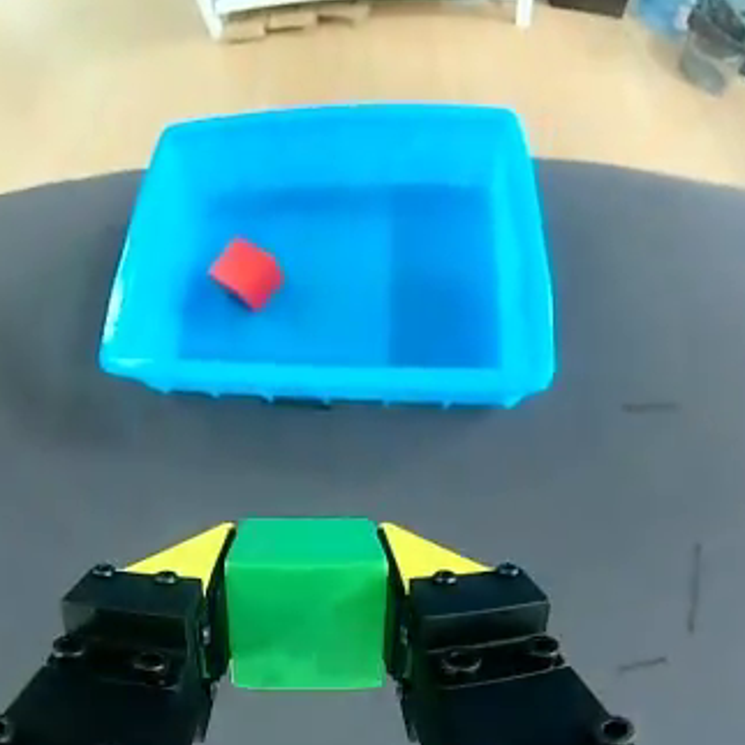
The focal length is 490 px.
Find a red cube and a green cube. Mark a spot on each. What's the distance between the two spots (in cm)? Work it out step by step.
Red cube: pixel (246, 271), depth ≈ 28.7 cm
Green cube: pixel (306, 616), depth ≈ 8.9 cm
Offset in the image plane ≈ 11.1 cm
Depth offset = 28.7 − 8.9 = 19.8 cm
Straight-line distance = √(offset in the image plane² + depth offset²) = √(11.1² + 19.8²) = 22.7 cm
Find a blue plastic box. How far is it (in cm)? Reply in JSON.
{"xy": [329, 375], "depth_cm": 21.9}
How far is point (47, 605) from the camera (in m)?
0.27
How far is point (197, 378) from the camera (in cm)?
23.7
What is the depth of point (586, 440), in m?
0.26
